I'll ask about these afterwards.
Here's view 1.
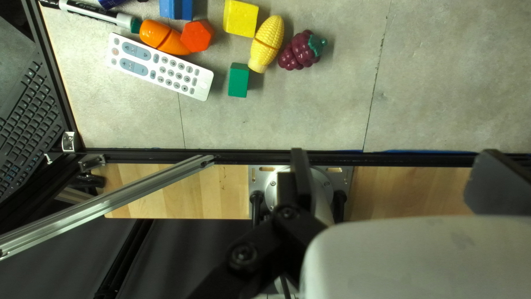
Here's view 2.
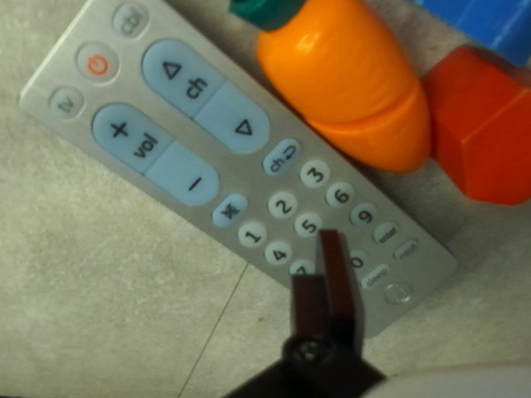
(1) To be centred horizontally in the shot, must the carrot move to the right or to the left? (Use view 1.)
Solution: right
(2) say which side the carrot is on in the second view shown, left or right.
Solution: right
